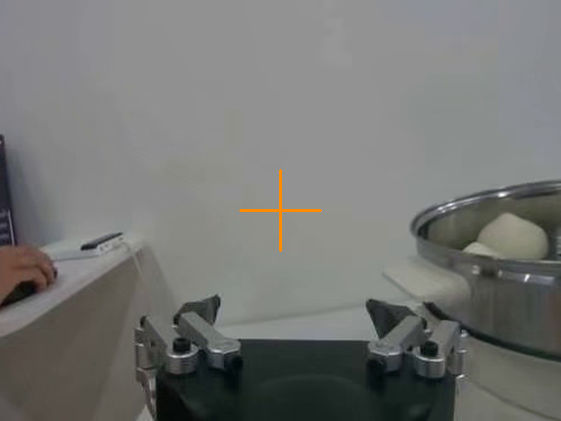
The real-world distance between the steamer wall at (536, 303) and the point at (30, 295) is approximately 0.554 m.
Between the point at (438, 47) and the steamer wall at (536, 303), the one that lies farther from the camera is the point at (438, 47).
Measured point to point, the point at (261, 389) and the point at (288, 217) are 0.568 m apart.
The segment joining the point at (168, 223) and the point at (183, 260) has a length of 0.077 m.
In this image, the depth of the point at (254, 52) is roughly 0.656 m.
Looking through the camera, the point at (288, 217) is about 0.701 m away.
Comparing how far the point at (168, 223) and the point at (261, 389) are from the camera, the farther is the point at (168, 223).
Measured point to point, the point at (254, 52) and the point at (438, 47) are 0.312 m apart.
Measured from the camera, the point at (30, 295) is 0.481 m away.
